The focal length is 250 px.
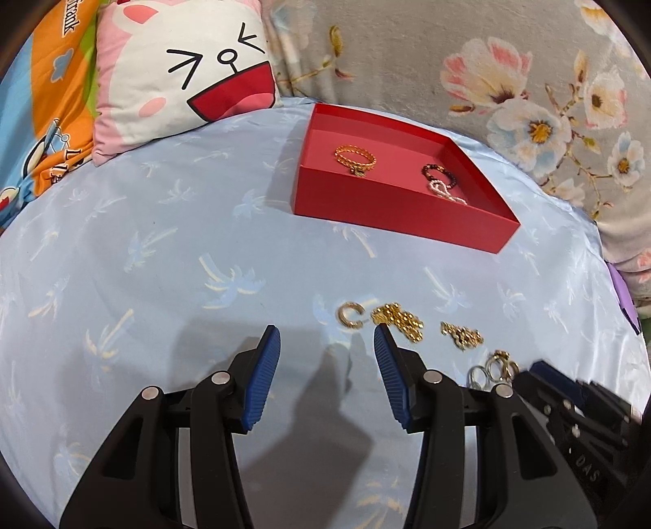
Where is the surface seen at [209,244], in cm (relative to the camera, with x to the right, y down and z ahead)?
(-8.8, -1.5, 17.6)

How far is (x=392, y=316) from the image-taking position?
16.2cm

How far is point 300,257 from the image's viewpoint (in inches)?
7.29

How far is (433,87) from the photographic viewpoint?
1.245 ft

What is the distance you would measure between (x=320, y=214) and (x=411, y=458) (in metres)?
0.197

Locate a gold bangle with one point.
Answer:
(355, 157)

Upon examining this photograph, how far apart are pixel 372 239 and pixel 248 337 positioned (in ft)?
0.435

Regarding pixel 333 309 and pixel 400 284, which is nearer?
pixel 333 309

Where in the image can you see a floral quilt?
[509,81]

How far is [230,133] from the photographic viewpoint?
32.6 cm

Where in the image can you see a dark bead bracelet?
[438, 174]

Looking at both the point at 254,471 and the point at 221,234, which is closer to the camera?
the point at 254,471

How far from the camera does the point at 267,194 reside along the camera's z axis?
0.231 metres

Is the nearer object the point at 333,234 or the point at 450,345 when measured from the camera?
the point at 450,345

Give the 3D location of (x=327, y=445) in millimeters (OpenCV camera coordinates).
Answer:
(1, 92, 103)

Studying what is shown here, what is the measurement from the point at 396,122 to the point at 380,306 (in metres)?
0.334

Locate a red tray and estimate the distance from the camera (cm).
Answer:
[391,212], 21.2 cm

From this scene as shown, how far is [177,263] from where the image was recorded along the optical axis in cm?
15.8

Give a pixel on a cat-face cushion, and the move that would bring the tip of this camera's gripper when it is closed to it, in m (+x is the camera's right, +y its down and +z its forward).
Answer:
[183,73], offset (-0.211, -0.318, 0.115)

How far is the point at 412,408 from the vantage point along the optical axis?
6.7cm

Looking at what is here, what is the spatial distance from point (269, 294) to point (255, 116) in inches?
13.53

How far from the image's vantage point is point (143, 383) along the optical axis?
0.328 feet

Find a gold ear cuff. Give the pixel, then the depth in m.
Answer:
[349,315], 0.159 m
